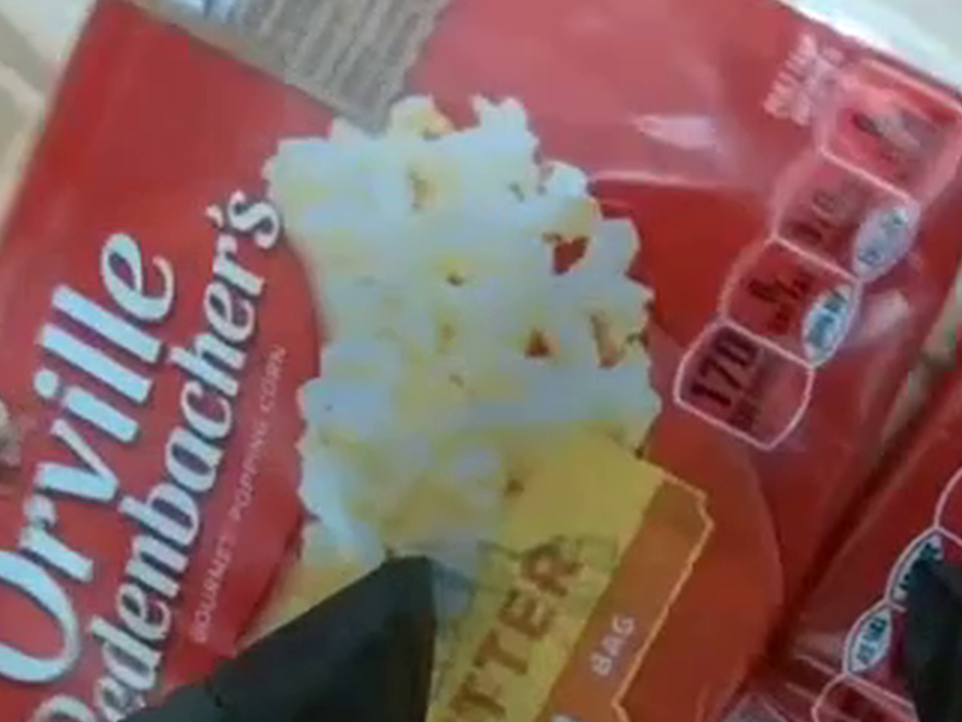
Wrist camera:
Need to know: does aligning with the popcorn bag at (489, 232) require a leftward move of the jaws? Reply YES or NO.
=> YES.
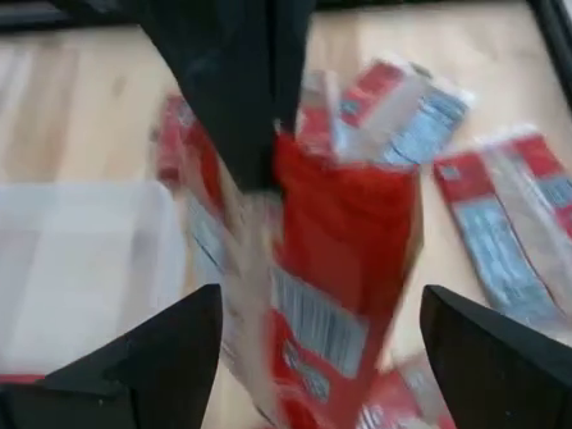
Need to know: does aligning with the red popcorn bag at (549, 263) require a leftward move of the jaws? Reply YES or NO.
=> NO.
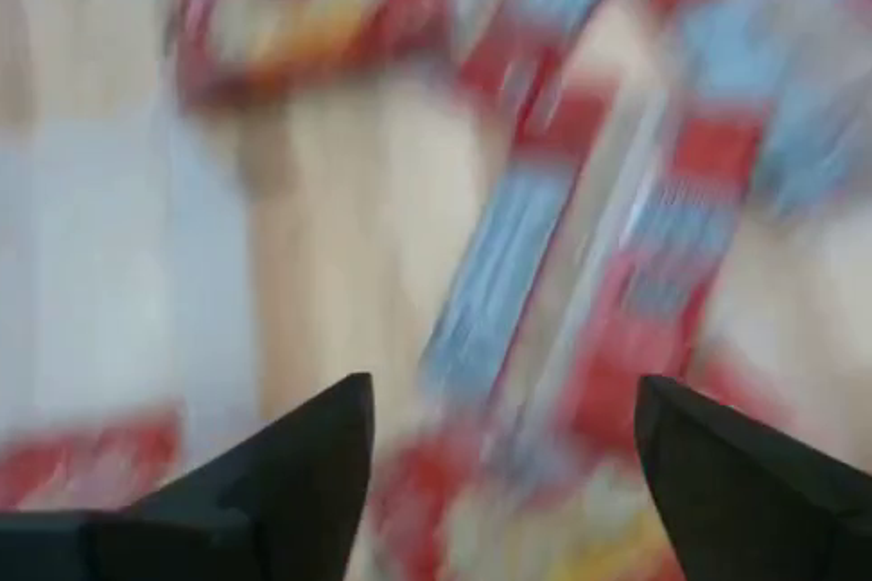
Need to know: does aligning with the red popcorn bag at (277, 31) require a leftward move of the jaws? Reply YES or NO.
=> YES.
